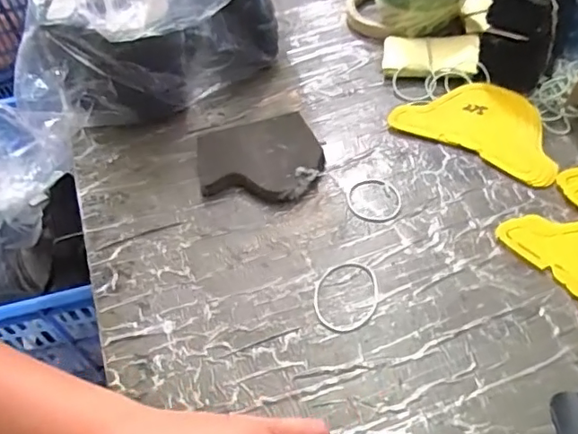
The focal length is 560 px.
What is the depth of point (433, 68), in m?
0.561
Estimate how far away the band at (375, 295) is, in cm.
42.2
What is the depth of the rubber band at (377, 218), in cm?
47.8
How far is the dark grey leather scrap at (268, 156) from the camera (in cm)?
50.1
